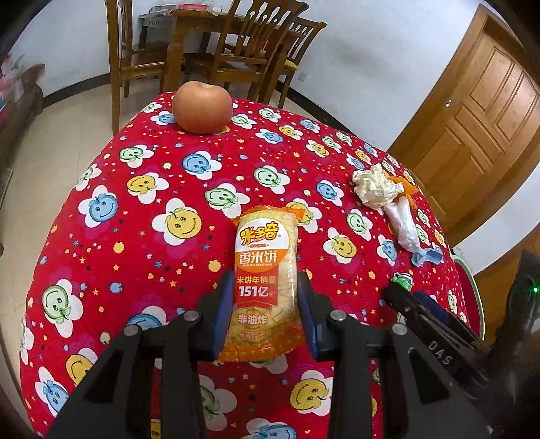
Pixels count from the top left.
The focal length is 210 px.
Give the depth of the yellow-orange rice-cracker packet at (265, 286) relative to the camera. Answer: 0.108 m.
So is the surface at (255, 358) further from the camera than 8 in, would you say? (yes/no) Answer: No.
